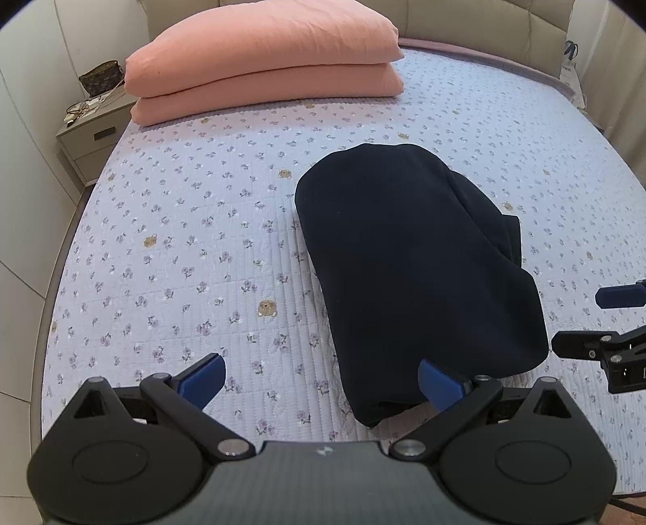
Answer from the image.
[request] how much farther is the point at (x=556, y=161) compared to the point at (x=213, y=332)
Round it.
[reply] 0.23 m
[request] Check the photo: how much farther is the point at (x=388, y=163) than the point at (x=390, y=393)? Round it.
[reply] 0.12 m
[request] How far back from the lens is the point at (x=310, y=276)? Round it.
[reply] 0.36 m
